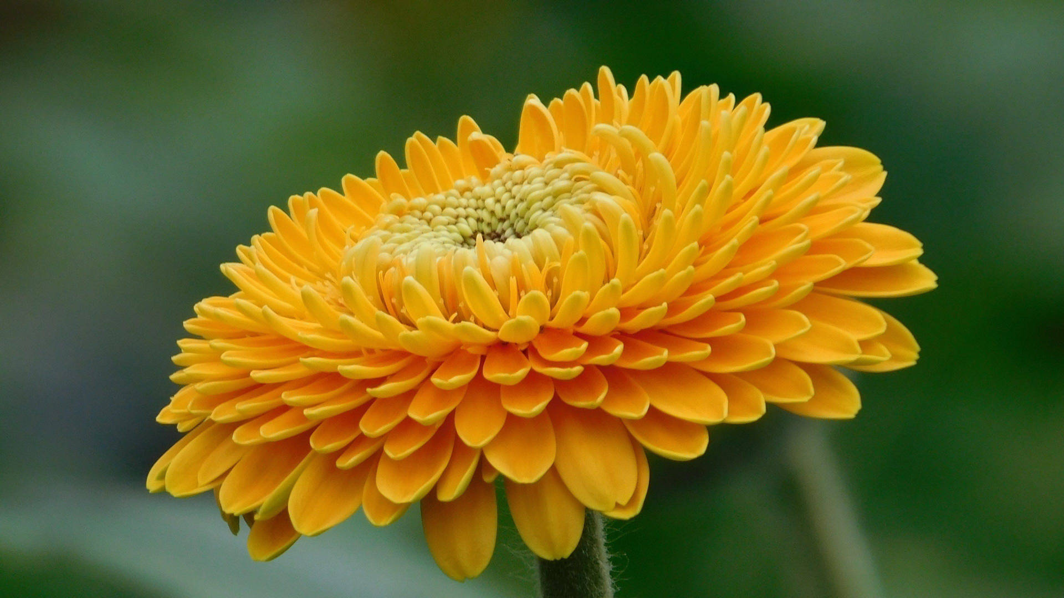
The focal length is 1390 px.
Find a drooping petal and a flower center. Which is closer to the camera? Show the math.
Drooping petal: at (594, 457), depth ≈ 15.1 cm
Flower center: at (486, 206), depth ≈ 19.8 cm
Compare the depths: 15.1 < 19.8
Closer: drooping petal
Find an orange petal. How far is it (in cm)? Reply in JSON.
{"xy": [882, 281], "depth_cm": 16.8}
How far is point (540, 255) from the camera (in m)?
0.17
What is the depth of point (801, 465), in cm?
21.0
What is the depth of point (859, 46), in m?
0.26
